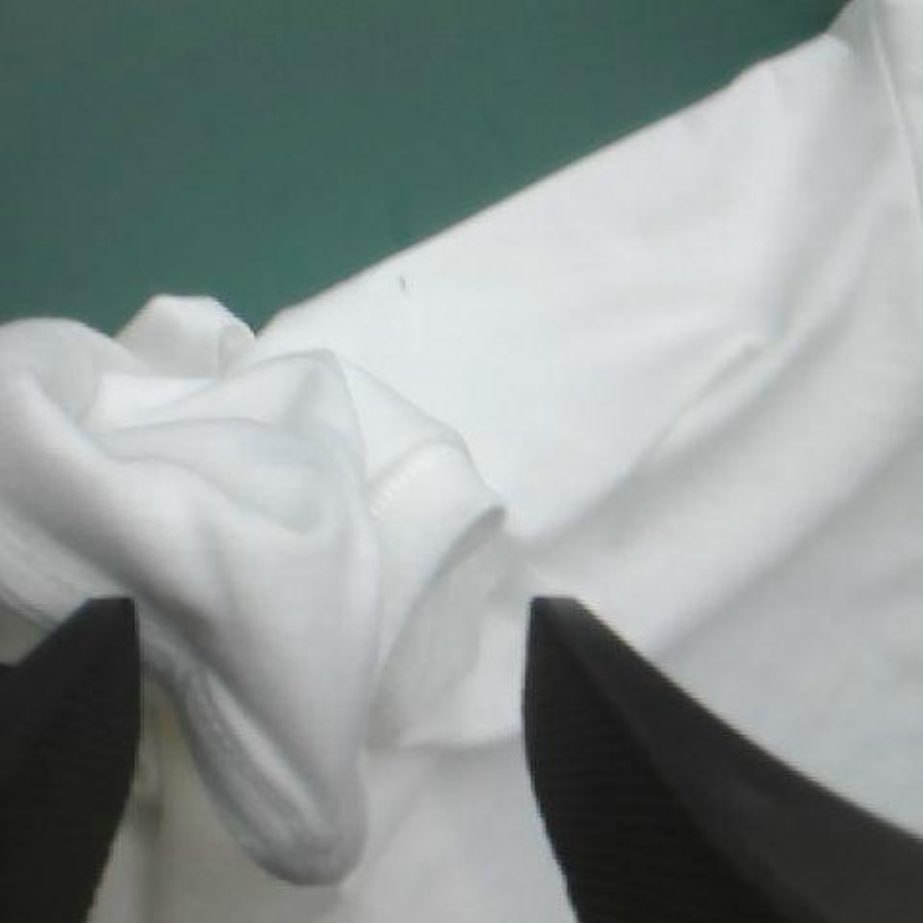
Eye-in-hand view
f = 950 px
Input: The white cloth at [681, 347] sits on which side of the fingers, left or right?
Output: right
